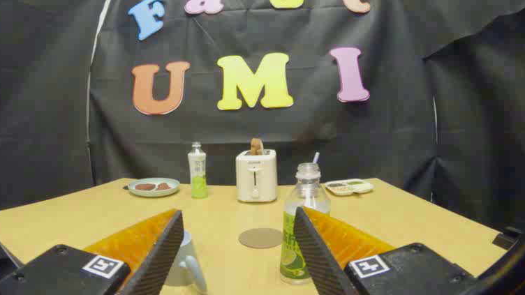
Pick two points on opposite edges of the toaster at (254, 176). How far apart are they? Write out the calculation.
Real span ≈ 12.4 cm
Opposite edges: (235, 177), (277, 175)
Span in the image = sqrt((277 - 235)^2 + (177 - 175)^2) = 42 px
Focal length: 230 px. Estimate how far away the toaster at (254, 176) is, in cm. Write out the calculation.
Distance from the camera = focal length * real span / span in the image = 230 * 12.4 / 42 = 67.9 cm
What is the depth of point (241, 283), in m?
0.242
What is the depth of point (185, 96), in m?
1.015
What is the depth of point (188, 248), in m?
0.250
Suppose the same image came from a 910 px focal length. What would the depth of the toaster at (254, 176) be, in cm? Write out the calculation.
Distance from the camera = focal length * real span / span in the image = 910 * 12.4 / 42 = 268.7 cm
